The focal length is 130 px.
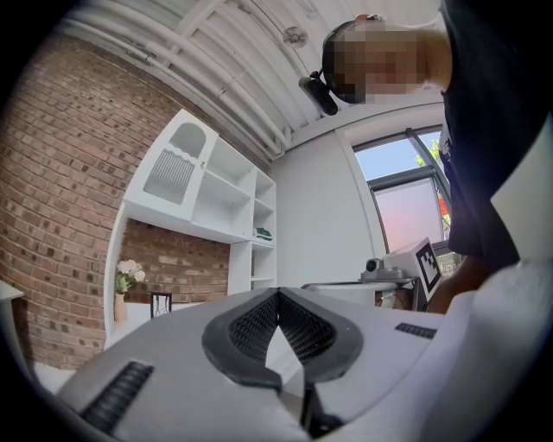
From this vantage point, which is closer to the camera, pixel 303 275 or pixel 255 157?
pixel 303 275

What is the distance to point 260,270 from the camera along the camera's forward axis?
1128 mm

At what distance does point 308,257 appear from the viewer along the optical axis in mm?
1233

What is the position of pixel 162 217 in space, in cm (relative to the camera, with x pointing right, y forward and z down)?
(-55.5, 50.3, -1.5)

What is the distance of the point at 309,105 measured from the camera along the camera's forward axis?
1437 mm

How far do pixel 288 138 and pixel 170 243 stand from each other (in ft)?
6.000

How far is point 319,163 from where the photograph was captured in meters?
1.541

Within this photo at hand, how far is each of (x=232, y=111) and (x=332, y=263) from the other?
1.920m

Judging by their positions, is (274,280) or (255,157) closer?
(274,280)

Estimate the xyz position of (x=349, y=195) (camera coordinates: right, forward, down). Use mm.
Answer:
(718, 1218, -261)

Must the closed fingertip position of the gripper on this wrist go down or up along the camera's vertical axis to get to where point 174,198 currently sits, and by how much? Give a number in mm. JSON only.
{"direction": "up", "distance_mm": 157}

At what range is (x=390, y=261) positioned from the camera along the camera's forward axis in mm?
150

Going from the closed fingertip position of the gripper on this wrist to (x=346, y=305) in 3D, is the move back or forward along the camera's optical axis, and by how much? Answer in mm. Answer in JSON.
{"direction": "back", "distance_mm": 45}

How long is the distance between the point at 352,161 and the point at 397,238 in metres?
0.992

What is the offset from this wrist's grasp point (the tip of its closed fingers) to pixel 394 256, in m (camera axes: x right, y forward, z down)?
(0.154, 0.034, -0.003)

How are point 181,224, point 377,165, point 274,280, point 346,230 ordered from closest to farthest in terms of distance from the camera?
point 181,224 → point 274,280 → point 346,230 → point 377,165

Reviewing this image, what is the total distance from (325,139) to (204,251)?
6.570ft

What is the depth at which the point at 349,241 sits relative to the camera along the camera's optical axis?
109.0 centimetres

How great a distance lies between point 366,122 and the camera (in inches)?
52.13

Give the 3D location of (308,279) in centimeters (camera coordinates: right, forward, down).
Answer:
(27.8, 116.5, 55.6)

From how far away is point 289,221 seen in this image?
148.3 centimetres

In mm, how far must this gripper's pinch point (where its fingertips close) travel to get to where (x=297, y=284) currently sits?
1241

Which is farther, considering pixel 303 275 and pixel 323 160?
pixel 323 160

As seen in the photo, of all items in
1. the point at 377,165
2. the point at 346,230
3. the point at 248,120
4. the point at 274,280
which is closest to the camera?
the point at 274,280

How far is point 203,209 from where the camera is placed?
2.907 feet

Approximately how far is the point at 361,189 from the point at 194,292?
168.5 cm

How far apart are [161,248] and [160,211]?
374 millimetres
